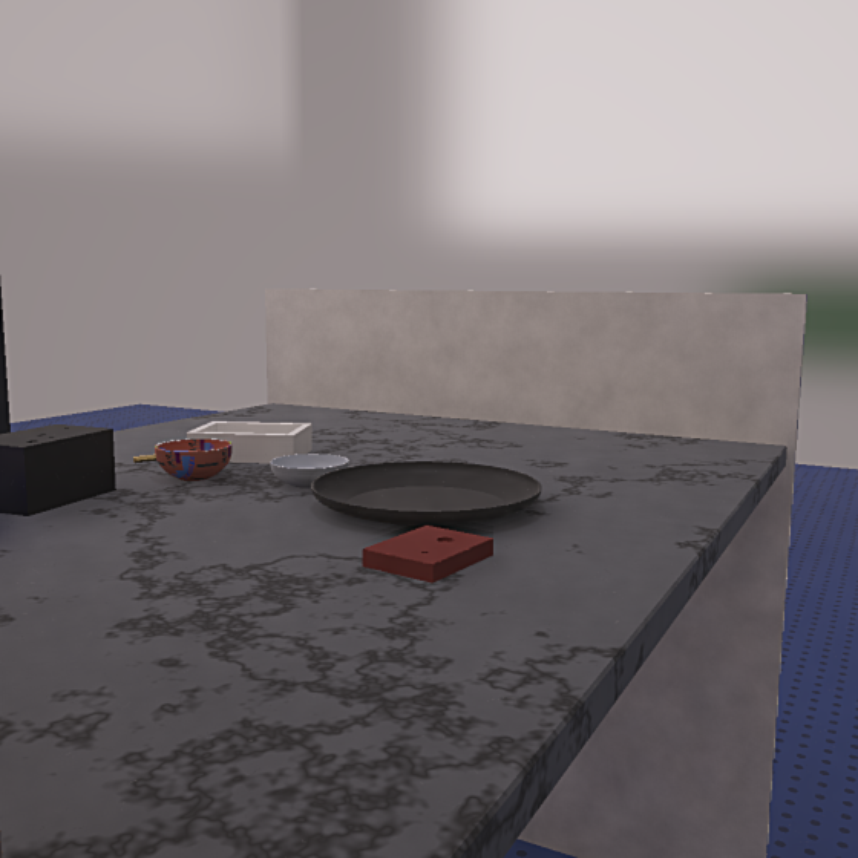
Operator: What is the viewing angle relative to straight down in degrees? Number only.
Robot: 81
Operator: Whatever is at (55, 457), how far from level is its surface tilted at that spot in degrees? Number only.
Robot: 90
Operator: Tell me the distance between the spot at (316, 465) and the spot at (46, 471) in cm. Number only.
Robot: 28.5
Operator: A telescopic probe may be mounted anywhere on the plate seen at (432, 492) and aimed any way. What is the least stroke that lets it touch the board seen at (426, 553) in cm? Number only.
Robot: 1.4
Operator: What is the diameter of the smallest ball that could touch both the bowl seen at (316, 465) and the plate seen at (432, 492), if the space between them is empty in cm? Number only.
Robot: 0.6
